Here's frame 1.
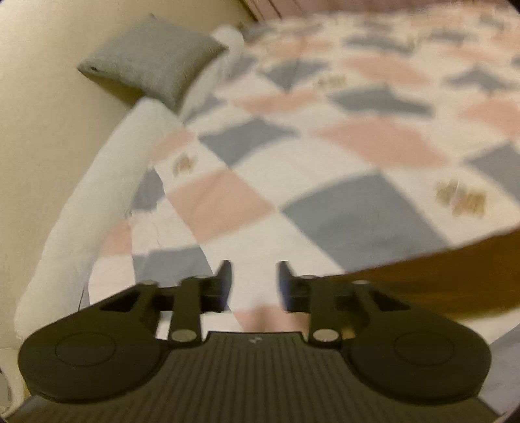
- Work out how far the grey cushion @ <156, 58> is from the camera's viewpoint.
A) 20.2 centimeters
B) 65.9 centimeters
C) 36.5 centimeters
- B
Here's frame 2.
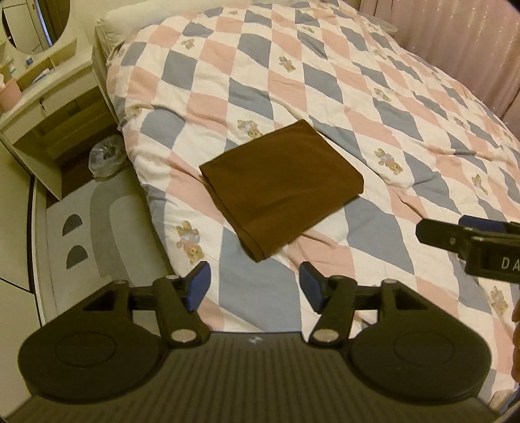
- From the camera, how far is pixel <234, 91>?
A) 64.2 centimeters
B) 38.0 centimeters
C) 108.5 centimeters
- A
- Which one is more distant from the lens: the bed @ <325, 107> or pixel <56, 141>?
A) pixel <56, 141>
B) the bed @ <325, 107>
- A
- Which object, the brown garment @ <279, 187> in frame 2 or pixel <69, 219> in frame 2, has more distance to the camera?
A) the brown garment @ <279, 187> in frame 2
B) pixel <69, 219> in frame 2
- B
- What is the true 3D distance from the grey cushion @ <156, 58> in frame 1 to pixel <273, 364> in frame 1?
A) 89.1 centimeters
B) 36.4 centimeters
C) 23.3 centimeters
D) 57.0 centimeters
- A
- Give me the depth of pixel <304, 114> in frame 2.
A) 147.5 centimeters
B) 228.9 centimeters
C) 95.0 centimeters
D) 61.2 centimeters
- D
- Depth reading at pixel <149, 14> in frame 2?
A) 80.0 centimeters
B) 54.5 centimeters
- A
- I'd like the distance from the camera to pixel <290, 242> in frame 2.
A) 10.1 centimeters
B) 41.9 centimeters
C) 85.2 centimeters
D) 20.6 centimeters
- B
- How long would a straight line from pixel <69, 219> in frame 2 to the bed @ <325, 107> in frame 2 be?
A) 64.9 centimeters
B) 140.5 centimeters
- B
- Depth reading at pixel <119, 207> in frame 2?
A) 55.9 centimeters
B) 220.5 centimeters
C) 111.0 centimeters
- C
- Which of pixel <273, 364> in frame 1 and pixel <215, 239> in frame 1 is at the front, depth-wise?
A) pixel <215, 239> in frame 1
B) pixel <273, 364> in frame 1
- B
